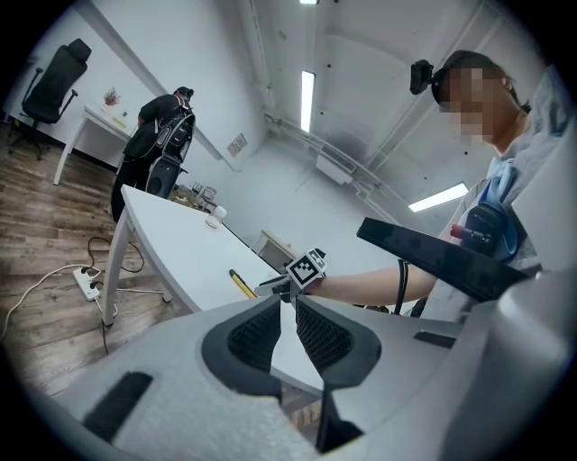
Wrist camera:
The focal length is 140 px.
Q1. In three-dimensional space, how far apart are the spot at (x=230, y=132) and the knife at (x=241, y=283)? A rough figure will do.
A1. 352 cm

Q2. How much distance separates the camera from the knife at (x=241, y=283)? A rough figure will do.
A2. 39 cm

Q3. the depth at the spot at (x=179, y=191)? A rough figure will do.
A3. 241 cm

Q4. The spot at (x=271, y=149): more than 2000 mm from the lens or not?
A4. yes

